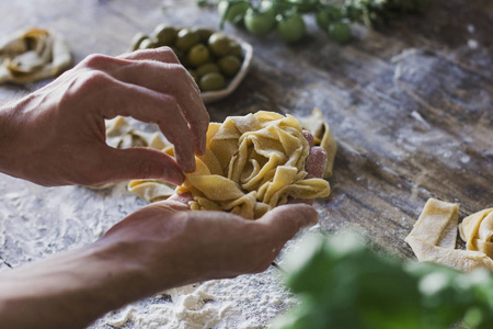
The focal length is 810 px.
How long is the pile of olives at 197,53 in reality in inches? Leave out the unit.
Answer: 3.9
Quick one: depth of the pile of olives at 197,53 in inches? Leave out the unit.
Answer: 29.6
